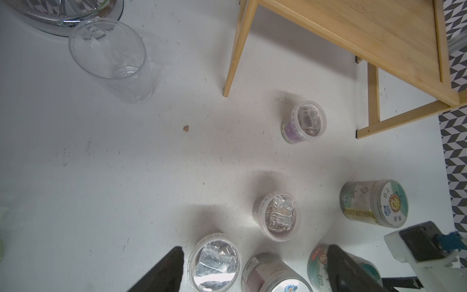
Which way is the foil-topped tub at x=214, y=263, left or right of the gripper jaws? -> left
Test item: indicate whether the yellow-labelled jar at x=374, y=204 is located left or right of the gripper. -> right
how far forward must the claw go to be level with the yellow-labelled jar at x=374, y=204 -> about 6.6 in
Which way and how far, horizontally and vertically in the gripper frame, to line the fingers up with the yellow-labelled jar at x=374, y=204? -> 9.2 in to the right, 4.8 in down
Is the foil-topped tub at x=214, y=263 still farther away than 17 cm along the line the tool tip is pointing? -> no
